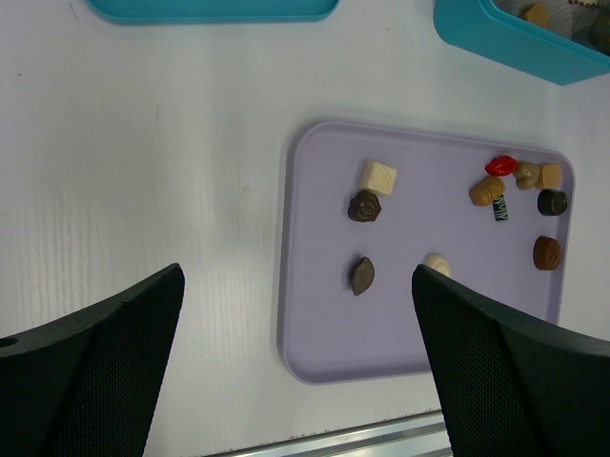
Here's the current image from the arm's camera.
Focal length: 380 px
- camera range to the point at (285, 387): 0.319 metres
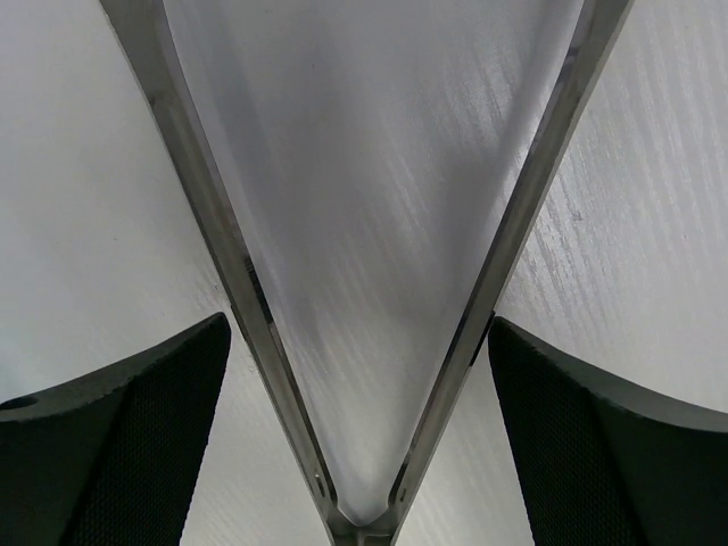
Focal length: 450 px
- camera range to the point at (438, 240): 0.146 metres
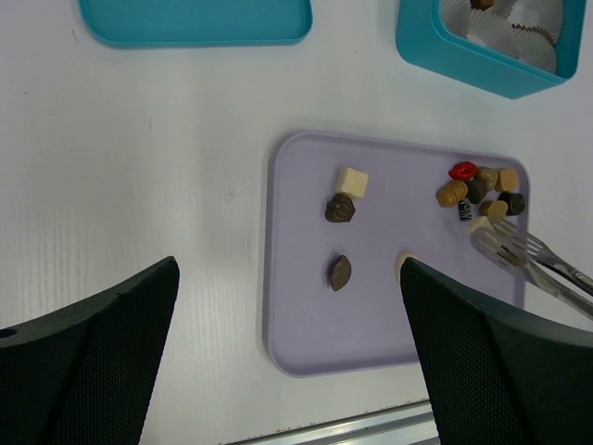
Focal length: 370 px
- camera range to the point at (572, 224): 0.458 metres
